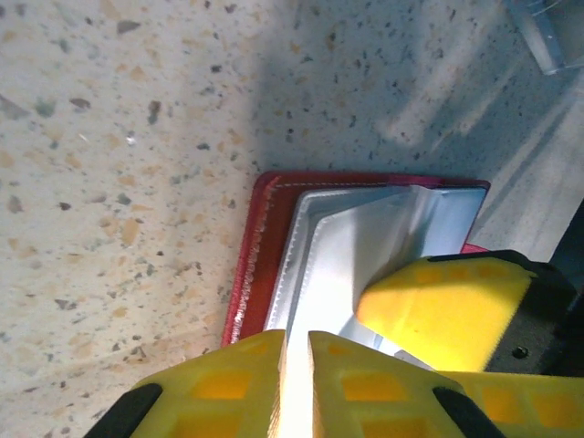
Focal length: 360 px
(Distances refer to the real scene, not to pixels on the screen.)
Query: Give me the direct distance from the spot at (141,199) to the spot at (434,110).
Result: about 4.4 in
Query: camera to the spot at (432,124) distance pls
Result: about 5.4 in
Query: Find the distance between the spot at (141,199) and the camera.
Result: about 2.8 in
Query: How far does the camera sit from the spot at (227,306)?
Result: about 4.0 in
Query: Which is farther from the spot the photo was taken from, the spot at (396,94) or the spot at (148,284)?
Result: the spot at (396,94)
